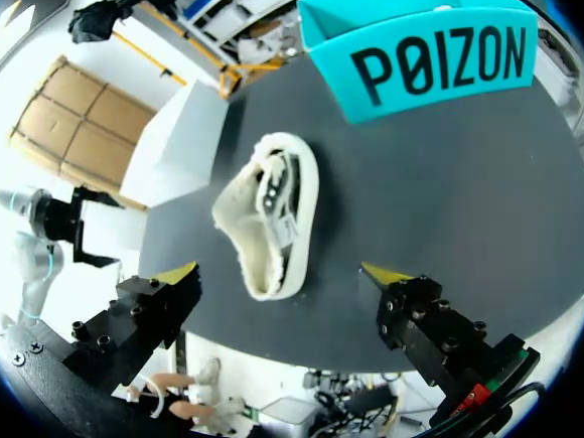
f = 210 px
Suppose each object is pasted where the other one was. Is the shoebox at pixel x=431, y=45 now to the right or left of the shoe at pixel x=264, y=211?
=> Left.
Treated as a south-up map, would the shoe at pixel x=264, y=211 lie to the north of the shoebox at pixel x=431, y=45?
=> Yes.
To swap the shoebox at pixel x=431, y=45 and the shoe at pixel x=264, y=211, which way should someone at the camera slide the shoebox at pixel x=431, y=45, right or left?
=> Left.
